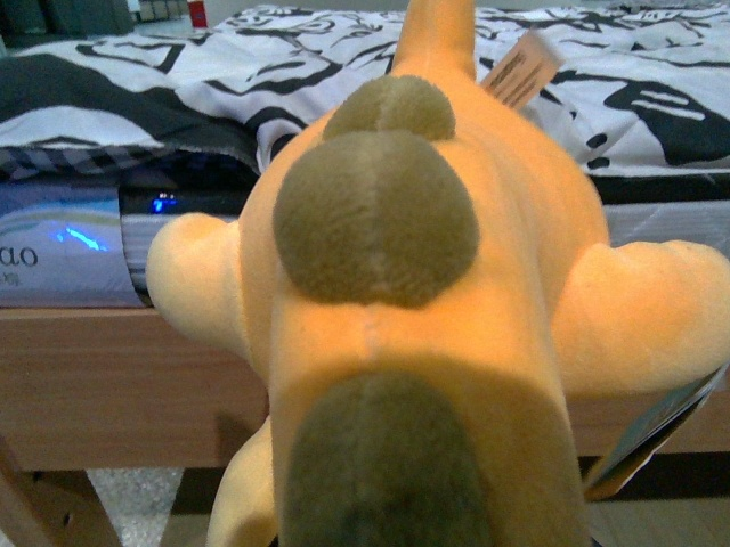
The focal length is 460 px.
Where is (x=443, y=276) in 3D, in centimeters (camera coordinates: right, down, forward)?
(1.2, 0.0, 7.0)

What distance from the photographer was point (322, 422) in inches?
2.70

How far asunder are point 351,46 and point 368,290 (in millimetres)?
432

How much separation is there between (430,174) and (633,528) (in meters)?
0.677

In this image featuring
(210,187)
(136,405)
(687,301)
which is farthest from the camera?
(136,405)

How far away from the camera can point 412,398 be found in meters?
0.066

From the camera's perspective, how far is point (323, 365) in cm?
7.1

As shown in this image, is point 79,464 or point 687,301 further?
point 79,464

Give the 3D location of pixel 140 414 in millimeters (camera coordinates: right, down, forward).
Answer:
(-172, 104, 347)

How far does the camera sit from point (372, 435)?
6.4cm

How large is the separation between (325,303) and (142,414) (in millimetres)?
336

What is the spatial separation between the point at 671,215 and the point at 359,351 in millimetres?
289

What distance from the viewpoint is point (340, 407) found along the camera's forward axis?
0.067m

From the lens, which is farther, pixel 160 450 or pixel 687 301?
pixel 160 450

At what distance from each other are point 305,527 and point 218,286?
8.2cm

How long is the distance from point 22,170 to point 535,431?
299 mm

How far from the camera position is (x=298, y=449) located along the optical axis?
71mm

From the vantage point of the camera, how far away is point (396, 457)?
63mm

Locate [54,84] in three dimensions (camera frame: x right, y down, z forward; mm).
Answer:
(-179, -112, 259)

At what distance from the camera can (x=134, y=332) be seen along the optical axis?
308 mm

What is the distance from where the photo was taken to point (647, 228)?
282mm

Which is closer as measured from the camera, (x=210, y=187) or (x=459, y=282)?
(x=459, y=282)

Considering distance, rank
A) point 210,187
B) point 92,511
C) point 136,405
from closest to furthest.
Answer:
point 210,187
point 136,405
point 92,511
